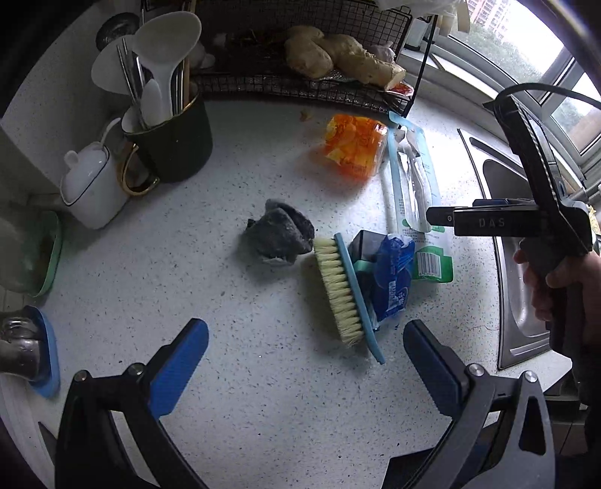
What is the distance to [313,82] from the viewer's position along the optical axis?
24.2 centimetres

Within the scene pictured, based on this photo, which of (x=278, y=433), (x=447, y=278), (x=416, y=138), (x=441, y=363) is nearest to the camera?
(x=441, y=363)

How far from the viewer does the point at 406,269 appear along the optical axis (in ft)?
0.557

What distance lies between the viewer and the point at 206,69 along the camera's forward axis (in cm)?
22.0

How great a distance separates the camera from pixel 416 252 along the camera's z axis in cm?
20.9

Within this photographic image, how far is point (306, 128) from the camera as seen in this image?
0.896 ft

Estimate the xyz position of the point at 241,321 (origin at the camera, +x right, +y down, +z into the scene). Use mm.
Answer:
(-55, 63, 194)

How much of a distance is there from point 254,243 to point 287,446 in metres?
0.194

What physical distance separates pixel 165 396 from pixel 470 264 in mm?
316

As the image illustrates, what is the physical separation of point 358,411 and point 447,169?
0.340 metres

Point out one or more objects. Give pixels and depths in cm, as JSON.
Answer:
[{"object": "grey wad", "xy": [282, 235], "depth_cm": 18.0}, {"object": "speckled counter", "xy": [158, 286], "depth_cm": 19.4}, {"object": "scrub brush", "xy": [344, 290], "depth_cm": 17.8}, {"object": "blue crumpled wrapper", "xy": [393, 275], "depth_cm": 16.0}]

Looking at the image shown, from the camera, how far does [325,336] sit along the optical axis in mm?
197

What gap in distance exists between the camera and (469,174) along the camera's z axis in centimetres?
28.6

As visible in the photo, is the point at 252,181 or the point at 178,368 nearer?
the point at 178,368

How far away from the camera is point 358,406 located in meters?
0.177

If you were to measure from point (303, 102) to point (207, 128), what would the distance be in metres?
0.160

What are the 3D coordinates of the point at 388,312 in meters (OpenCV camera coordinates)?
(0.067, 0.047, 0.168)

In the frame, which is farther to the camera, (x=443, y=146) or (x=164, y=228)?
(x=443, y=146)
